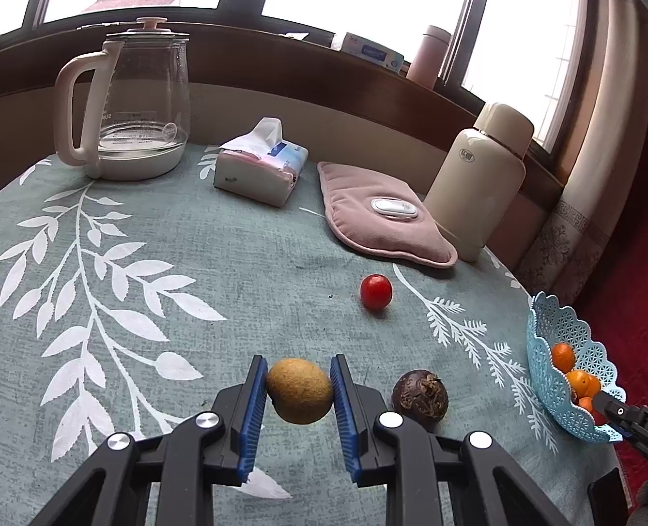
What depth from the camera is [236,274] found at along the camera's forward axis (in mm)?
229

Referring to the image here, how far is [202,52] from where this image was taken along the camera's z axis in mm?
389

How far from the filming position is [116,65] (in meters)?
0.211

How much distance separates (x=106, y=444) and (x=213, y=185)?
327mm

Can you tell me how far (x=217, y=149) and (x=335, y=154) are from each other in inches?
9.21

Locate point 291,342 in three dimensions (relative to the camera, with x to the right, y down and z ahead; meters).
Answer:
(-0.022, 0.054, 0.198)

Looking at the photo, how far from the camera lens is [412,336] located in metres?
0.243

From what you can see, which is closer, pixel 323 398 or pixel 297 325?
pixel 323 398

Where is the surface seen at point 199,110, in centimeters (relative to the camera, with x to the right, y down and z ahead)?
(-21.3, -27.8, 44.8)

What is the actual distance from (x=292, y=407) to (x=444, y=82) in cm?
79.4

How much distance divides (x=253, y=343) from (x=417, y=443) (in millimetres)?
139

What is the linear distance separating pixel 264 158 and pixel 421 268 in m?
0.218

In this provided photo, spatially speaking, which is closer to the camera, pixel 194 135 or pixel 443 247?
pixel 443 247

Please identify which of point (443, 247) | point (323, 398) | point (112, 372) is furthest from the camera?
point (443, 247)

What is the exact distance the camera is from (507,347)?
0.284 metres

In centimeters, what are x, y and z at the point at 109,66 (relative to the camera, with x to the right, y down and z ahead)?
(-22.1, -22.1, 20.5)

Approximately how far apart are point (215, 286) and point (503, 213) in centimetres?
42.0

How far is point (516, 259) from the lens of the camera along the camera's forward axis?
911 millimetres

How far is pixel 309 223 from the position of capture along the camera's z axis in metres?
0.332

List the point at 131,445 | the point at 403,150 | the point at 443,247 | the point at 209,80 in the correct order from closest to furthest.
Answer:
the point at 131,445 < the point at 443,247 < the point at 209,80 < the point at 403,150

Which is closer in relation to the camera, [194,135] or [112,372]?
[112,372]

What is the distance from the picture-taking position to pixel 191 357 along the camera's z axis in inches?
6.26

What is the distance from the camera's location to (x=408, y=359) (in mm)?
220
